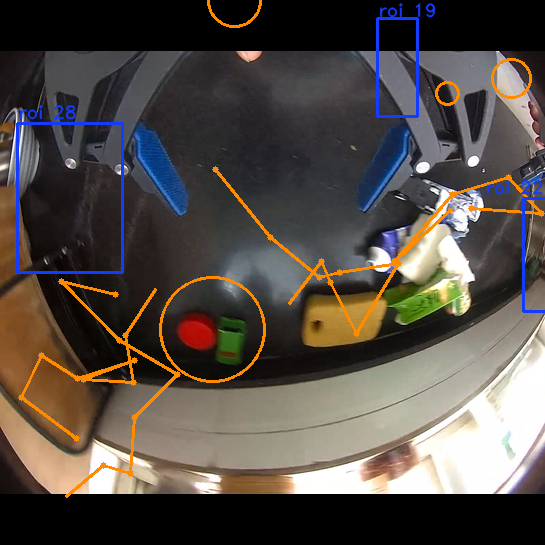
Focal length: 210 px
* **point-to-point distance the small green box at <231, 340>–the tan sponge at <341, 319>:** 0.135 meters
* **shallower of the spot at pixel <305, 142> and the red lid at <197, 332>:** the spot at pixel <305, 142>
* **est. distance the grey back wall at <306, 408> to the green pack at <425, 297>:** 0.209 meters
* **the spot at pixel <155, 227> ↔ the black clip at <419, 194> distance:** 0.316 meters
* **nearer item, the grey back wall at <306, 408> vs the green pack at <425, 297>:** the green pack
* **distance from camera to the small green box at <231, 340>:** 0.243 meters
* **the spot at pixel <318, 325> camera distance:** 0.241 meters
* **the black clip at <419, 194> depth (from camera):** 0.199 meters
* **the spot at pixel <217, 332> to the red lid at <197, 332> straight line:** 0.027 meters
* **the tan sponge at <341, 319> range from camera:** 0.232 meters
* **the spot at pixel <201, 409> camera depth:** 0.240 meters
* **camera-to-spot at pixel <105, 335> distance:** 0.269 meters
